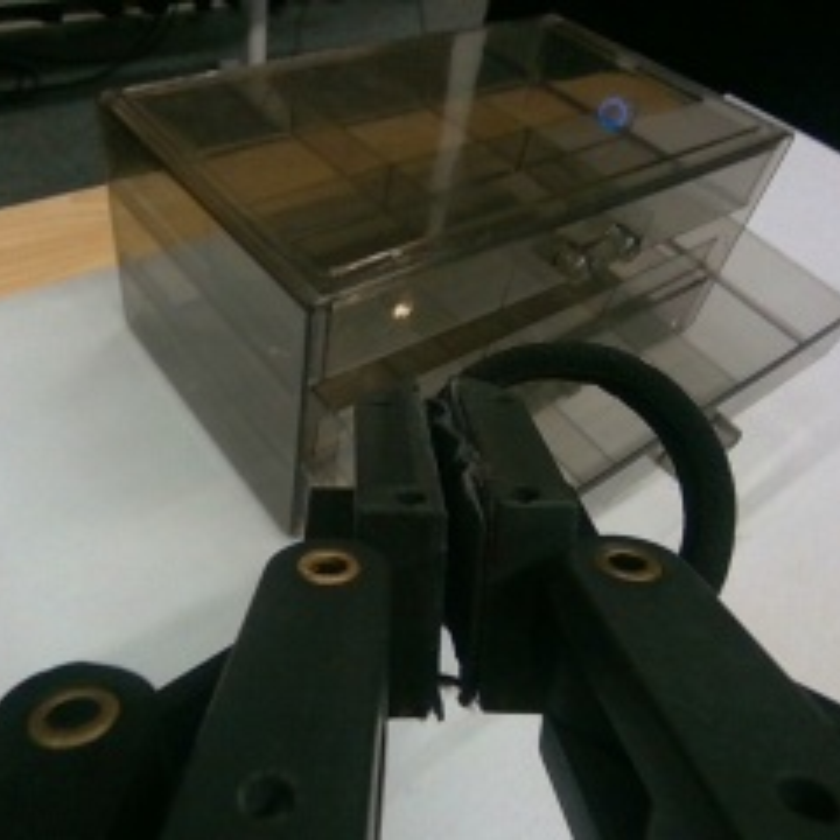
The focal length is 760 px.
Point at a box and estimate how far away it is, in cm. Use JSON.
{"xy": [404, 204], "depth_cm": 27.9}
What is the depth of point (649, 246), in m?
0.29
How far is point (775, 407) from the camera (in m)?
0.35
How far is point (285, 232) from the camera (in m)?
0.21
